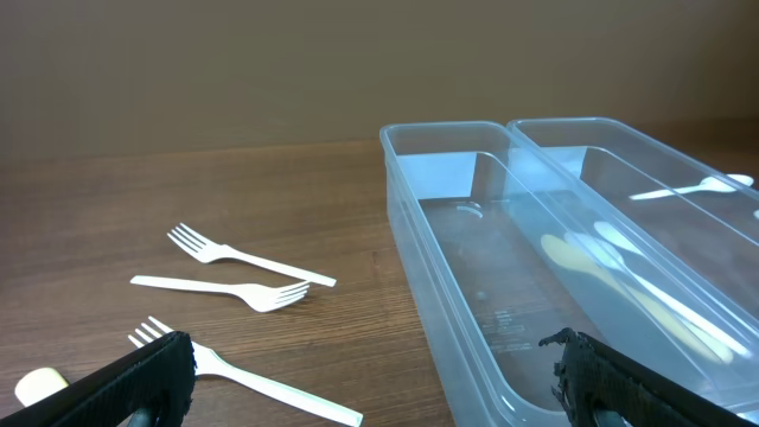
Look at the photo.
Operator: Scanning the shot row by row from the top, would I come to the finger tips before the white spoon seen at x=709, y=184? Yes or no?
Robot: no
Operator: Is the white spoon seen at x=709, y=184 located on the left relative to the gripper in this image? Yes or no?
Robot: no
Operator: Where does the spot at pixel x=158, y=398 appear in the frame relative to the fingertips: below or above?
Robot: below
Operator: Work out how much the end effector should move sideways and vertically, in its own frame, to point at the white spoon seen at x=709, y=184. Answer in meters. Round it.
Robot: right 0.28, down 0.05
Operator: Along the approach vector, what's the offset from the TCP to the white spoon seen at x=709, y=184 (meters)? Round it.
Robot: 0.23
